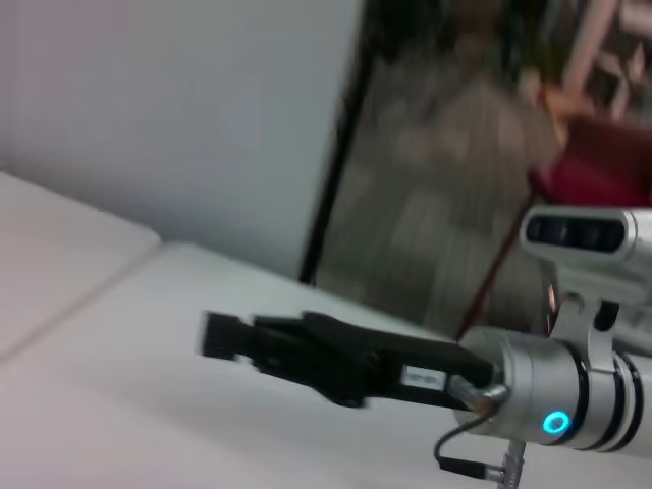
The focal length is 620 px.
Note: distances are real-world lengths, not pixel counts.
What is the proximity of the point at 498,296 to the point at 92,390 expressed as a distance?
190.4cm

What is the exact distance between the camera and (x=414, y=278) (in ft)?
7.383

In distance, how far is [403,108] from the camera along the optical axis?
436.7cm

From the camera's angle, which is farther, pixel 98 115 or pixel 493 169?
pixel 493 169

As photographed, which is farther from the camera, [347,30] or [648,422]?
[347,30]

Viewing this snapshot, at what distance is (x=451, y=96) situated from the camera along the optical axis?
4414 millimetres

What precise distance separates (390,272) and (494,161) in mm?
1985

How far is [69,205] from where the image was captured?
29.99 inches

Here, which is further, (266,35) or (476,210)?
(476,210)

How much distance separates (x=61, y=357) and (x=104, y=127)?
0.346m

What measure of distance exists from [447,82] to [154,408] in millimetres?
4246

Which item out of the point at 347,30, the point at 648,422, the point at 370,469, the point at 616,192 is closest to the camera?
the point at 648,422

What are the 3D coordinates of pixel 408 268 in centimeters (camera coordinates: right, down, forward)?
(33.1, 7.9, 231.6)

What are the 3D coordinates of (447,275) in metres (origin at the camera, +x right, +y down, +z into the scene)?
(0.485, 0.106, 2.345)

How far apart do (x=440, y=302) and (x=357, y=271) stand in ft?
1.007

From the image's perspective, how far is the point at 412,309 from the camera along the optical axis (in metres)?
2.050

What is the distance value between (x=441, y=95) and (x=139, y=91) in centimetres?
389.3

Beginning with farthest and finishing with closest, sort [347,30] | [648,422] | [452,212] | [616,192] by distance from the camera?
[452,212], [616,192], [347,30], [648,422]

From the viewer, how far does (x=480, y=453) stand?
1.788ft

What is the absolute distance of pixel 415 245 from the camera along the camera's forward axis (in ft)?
8.276

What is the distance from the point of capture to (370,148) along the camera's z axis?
11.602 ft

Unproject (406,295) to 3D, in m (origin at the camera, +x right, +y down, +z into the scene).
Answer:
(0.300, 0.166, 2.119)

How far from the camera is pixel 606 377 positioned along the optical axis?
1.208 ft
